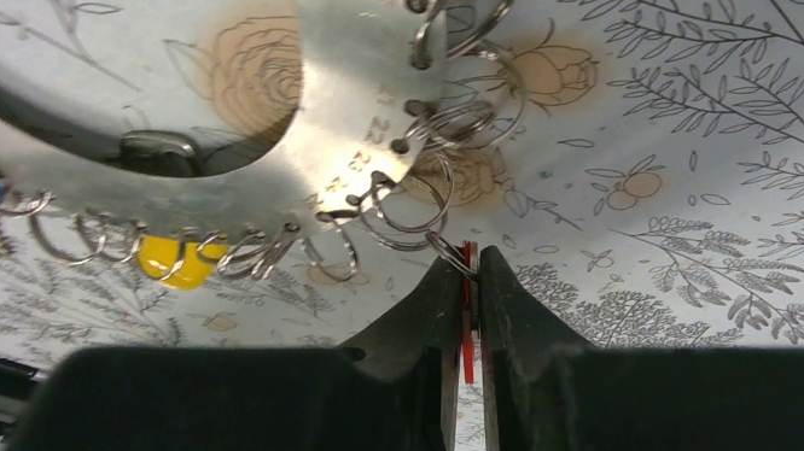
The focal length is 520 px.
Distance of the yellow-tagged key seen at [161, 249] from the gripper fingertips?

The fingertips are 9.4 cm from the yellow-tagged key seen at [161, 249].

